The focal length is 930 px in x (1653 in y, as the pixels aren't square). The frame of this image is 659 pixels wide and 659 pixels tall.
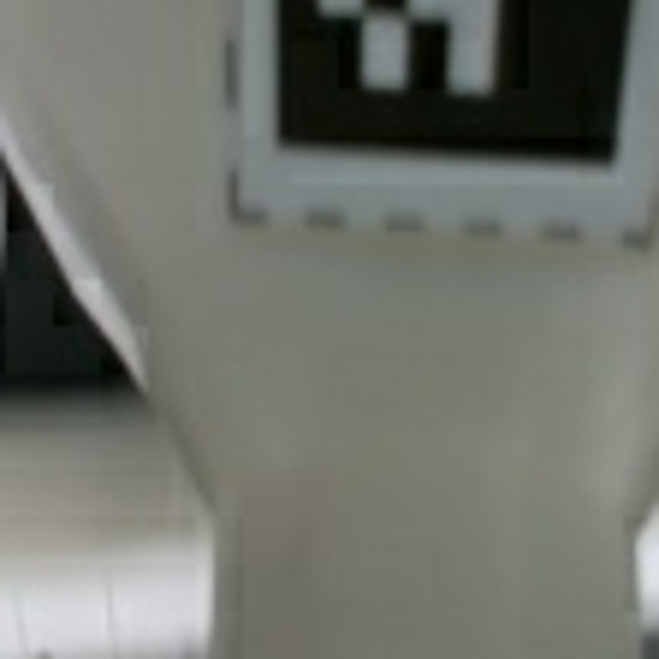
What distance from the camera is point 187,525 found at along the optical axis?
0.214m

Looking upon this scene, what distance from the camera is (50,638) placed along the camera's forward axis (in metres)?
0.213

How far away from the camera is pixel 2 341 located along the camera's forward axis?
220 mm

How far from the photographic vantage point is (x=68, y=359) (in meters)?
0.223

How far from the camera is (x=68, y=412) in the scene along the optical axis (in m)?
0.229

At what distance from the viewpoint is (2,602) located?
0.686 ft
